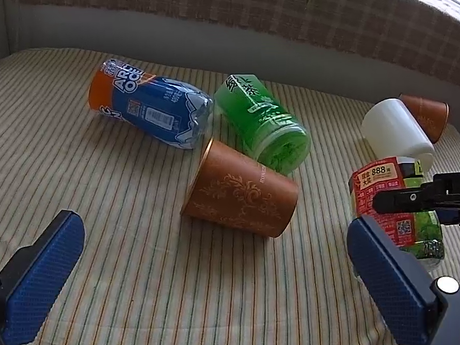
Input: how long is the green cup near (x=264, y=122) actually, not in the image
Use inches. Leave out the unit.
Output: 5
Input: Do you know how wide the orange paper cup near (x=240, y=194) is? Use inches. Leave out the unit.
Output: 2
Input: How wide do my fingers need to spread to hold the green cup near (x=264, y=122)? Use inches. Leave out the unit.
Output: 2
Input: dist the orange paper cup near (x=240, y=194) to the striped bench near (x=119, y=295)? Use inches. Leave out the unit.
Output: 5
